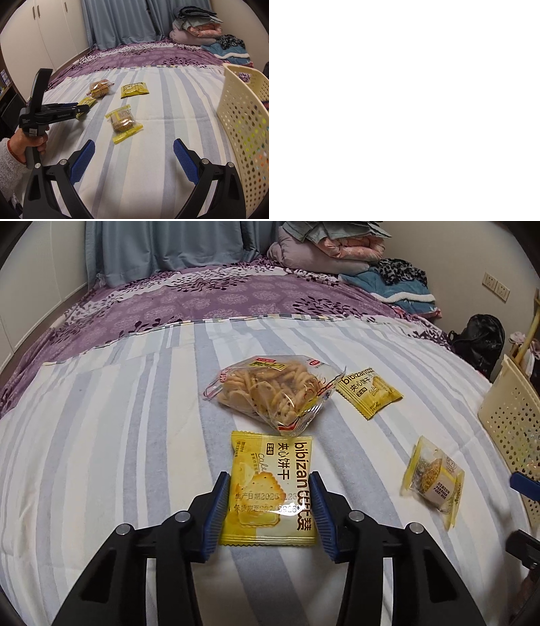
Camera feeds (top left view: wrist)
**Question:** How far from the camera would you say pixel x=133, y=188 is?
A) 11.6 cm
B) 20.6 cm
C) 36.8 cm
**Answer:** A

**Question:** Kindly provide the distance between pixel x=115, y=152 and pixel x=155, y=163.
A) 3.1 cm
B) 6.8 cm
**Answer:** B

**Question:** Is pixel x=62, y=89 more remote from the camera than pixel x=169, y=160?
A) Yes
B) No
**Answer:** A

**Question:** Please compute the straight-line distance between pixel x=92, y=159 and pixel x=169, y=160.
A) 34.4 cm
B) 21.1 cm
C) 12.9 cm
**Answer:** C

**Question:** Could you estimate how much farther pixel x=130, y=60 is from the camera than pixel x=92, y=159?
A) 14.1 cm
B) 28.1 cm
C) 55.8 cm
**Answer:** C

